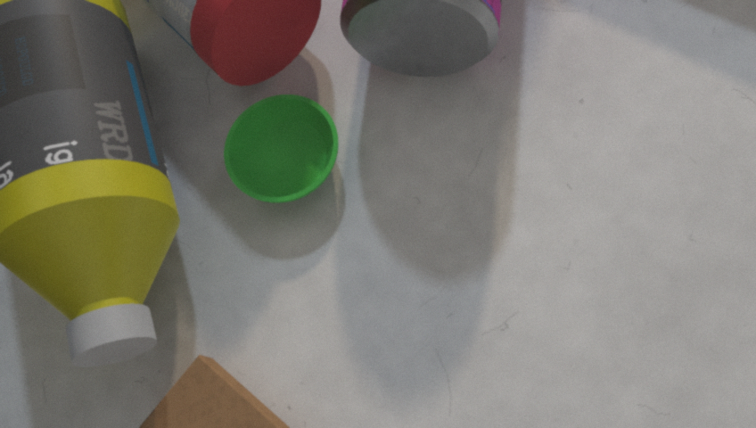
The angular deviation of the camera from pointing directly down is 20°.
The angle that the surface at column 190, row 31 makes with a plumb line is 26°.
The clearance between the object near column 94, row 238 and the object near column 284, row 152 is 2.4 centimetres.
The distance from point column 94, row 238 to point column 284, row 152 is 9.3 centimetres.
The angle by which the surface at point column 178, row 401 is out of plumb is 90°.
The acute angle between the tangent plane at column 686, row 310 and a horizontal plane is 0°.
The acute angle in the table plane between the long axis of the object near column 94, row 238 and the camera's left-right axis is 70°.
